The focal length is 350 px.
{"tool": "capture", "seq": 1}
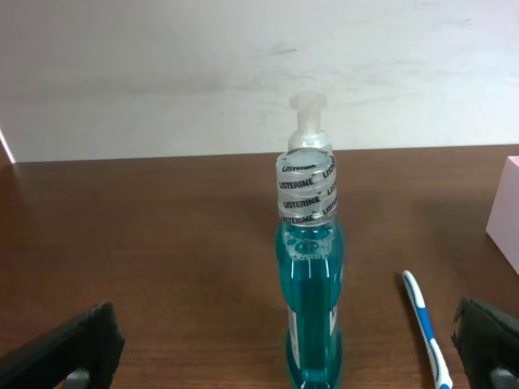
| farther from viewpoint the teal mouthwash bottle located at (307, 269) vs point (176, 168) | point (176, 168) |
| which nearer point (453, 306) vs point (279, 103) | point (453, 306) |
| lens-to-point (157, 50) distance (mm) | 570 |
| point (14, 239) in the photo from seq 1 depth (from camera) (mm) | 464 |
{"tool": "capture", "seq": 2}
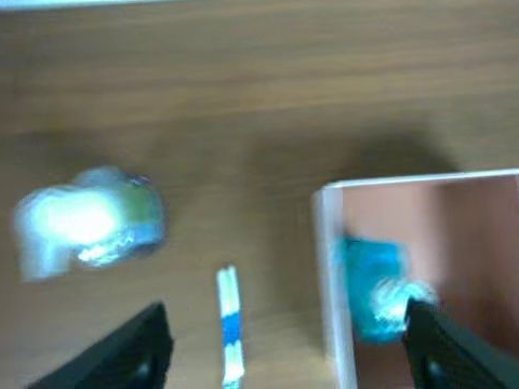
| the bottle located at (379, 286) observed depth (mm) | 245 |
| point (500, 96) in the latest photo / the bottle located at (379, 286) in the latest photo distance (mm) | 320 |
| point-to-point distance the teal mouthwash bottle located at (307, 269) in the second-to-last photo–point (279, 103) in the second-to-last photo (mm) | 458 |
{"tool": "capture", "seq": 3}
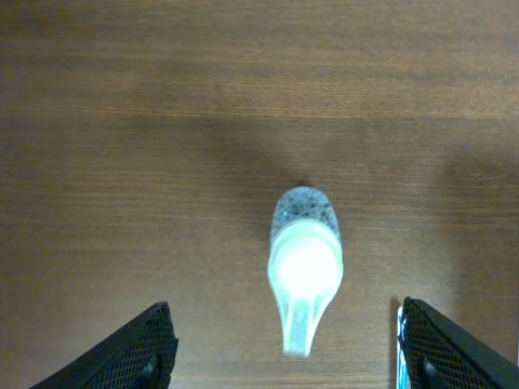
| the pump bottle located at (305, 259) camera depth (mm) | 165 |
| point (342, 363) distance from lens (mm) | 321 |
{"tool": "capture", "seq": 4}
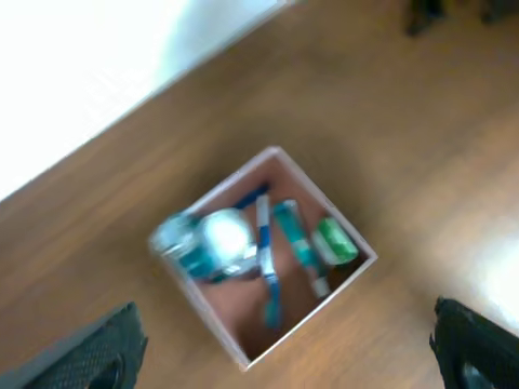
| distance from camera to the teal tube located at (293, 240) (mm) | 506 |
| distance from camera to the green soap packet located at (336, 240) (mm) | 416 |
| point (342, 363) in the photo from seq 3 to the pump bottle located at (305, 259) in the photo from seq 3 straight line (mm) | 209 |
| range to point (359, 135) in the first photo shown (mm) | 601 |
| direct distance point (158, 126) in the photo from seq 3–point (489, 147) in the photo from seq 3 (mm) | 314 |
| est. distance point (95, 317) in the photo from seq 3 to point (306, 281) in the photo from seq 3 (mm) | 276 |
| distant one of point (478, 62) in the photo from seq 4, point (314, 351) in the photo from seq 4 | point (478, 62) in the photo from seq 4 |
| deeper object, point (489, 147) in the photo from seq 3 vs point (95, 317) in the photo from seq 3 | point (95, 317) in the photo from seq 3 |
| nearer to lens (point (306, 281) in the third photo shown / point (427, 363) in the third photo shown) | point (427, 363) in the third photo shown |
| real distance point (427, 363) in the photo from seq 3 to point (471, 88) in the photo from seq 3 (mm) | 313 |
